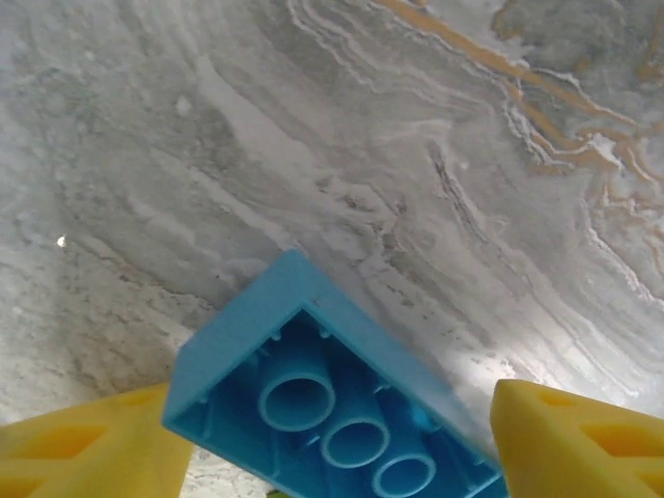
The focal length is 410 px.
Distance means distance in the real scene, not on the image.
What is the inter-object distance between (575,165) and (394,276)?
0.148ft

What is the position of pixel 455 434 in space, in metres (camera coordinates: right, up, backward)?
(0.023, -0.036, -0.079)

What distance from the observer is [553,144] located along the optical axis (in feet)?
0.27

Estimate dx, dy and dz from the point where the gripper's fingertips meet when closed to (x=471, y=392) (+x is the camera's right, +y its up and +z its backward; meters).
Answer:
(0.035, -0.003, -0.015)

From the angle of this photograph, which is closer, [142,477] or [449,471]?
[142,477]

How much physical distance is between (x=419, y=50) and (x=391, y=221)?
0.03 meters

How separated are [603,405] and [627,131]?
0.06 m

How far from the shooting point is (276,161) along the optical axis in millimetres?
74

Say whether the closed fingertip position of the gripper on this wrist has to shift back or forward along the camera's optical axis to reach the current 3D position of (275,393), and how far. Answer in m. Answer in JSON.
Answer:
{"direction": "back", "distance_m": 0.021}

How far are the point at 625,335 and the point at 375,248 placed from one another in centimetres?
7.9

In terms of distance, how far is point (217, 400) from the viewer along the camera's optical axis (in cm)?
7.1

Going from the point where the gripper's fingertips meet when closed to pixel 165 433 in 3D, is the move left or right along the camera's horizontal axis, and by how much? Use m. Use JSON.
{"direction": "left", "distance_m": 0.035}

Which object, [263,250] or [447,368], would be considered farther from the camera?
[447,368]

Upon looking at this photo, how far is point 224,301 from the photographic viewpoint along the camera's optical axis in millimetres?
84

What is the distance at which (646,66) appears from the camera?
0.08 meters

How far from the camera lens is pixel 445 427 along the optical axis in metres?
0.08

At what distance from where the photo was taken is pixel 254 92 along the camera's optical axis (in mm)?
69

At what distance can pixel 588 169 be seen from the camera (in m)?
0.09

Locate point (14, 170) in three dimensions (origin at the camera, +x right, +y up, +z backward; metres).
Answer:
(-0.053, 0.013, -0.067)

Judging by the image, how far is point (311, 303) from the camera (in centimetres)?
6.3

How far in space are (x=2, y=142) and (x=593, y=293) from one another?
0.13 meters

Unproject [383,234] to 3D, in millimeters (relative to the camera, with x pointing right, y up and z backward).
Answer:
(10, 3, -84)

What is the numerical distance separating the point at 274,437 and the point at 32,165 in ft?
0.21

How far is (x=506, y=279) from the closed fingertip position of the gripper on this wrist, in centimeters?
4.8
